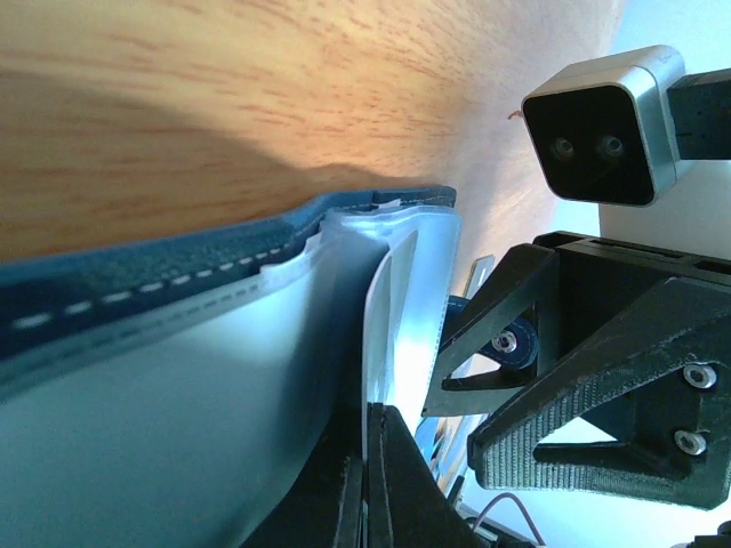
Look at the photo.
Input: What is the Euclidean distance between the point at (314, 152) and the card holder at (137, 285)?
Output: 1.5 inches
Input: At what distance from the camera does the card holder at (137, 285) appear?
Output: 1.9 inches
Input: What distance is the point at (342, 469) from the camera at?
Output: 2.7 inches
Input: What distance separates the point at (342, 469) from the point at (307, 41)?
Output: 2.5 inches
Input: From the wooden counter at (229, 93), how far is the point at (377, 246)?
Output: 1.8 inches
